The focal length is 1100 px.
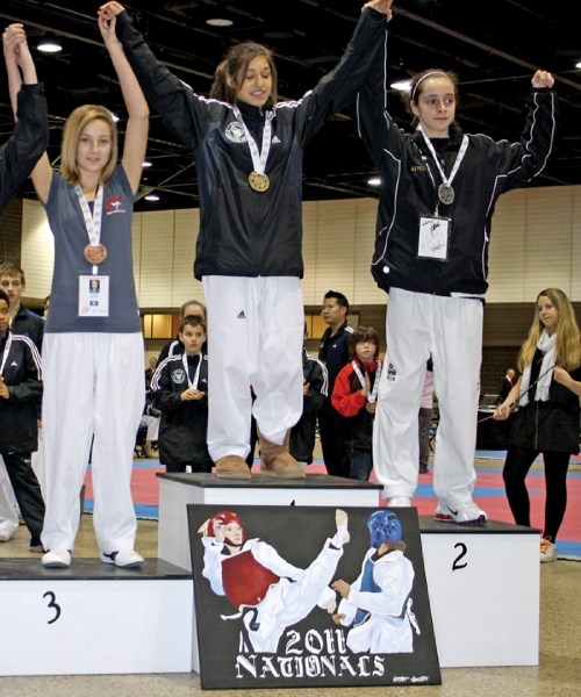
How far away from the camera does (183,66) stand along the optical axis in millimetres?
15688

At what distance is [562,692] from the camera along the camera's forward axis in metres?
4.22

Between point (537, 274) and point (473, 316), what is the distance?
1935 cm

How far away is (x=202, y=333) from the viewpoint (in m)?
7.34

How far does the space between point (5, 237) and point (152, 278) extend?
164 inches

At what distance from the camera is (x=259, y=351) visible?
16.2ft

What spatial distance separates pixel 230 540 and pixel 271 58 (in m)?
2.19

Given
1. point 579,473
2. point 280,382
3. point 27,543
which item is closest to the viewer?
point 280,382

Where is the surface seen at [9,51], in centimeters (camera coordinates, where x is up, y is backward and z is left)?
(119, -439, 112)

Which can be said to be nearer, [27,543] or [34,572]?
[34,572]

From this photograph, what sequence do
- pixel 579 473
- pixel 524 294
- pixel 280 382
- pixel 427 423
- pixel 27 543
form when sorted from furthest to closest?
pixel 524 294
pixel 579 473
pixel 427 423
pixel 27 543
pixel 280 382

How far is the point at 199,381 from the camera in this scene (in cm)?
721

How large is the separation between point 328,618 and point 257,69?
239cm

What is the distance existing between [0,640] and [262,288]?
72.2 inches

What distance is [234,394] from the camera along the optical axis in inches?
191

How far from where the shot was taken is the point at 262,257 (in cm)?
483

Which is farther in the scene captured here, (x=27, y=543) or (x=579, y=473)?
(x=579, y=473)

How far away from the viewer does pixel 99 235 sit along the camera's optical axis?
4.55m

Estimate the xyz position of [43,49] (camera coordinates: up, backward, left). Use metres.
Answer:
(3.93, -14.45, 3.25)

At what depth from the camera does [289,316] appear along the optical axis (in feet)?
16.1

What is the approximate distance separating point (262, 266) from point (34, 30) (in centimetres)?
1124

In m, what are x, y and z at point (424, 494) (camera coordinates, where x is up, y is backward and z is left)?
(-1.57, -11.81, -1.44)
